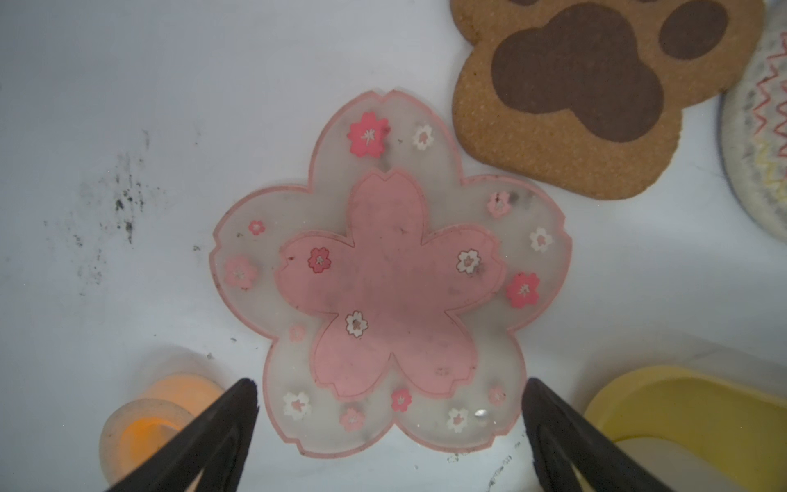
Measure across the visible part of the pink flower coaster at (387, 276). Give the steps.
True size ~ 14.6 cm
Edges: (282, 438), (473, 176)
Size in the image = sqrt((473 - 282)**2 + (438 - 176)**2) = 324 px
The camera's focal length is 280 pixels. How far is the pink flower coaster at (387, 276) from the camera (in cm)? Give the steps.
Distance from the camera = focal length * true size / size in the image = 280 * 14.6 / 324 = 12.6 cm
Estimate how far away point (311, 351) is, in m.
0.129
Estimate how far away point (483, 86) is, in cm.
11.1
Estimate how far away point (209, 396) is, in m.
0.132
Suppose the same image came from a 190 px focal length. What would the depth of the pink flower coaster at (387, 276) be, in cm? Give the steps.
Distance from the camera = focal length * true size / size in the image = 190 * 14.6 / 324 = 8.6 cm
